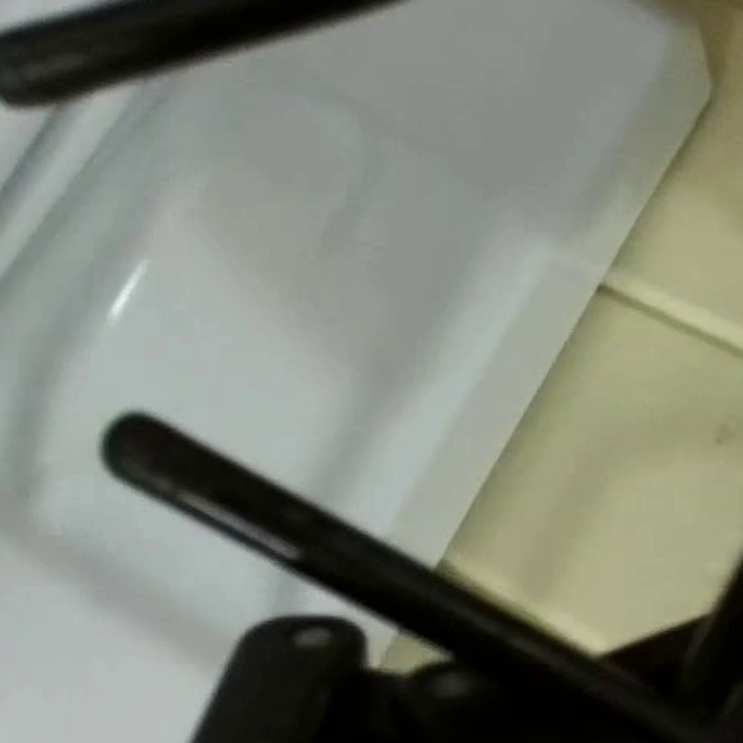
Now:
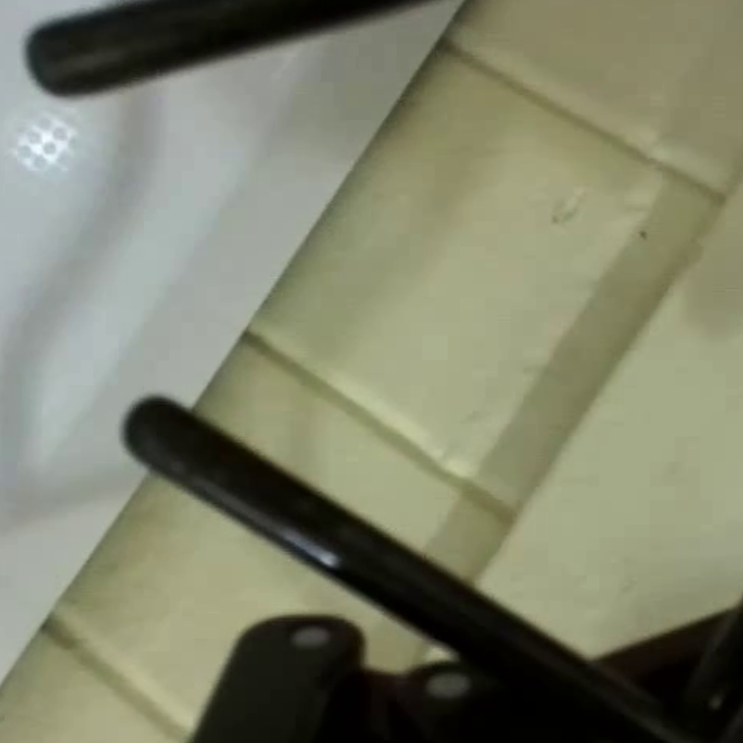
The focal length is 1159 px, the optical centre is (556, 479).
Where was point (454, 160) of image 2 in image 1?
[619, 391]
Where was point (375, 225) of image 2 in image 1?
[549, 454]
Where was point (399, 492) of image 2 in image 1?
hidden
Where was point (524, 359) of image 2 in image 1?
[702, 573]
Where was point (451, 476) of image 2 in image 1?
hidden
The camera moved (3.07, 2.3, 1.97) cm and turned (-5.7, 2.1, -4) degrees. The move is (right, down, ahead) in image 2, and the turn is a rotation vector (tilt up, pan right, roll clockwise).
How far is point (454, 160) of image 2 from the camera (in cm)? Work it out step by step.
In image 1: (619, 391)
Lens distortion: small
With the camera's turn undone = (619, 391) rotated by (5.7, -2.1, 4) degrees = (587, 277)
Disparity in x = 587 - 454 = 133 px
Pixels from centre = 587 - 556 = 31 px
Depth = (focal length · move right - pixels from centre · move ahead) / disparity = (1159 · 3.07 - 31 · 1.97) / 133 = (3558.13 - 61.07) / 133 = 3497.06 / 133 = 26.3 cm
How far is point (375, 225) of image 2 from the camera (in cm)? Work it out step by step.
In image 1: (549, 454)
Lens distortion: small
With the camera's turn undone = (549, 454) rotated by (5.7, -2.1, 4) degrees = (512, 336)
Disparity in x = 512 - 375 = 137 px
Pixels from centre = 512 - 556 = -44 px
Depth = (focal length · move right - pixels from centre · move ahead) / disparity = (1159 · 3.07 - (-44) · 1.97) / 137 = (3558.13 - (-86.68)) / 137 = 3644.81 / 137 = 26.6 cm
